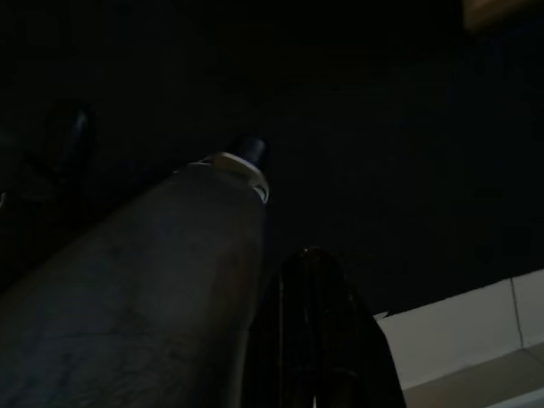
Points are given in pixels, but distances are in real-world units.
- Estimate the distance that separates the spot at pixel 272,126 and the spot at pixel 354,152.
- ~15.4 centimeters
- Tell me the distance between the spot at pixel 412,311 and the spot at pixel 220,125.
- ~51.3 centimeters
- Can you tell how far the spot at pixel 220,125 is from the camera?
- ~62.3 centimeters
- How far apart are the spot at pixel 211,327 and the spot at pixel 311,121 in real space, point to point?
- ~56.5 centimeters
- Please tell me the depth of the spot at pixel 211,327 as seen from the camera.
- ~9.9 centimeters
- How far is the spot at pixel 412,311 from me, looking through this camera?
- ~71.4 centimeters
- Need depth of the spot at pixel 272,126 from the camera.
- ~62.1 centimeters
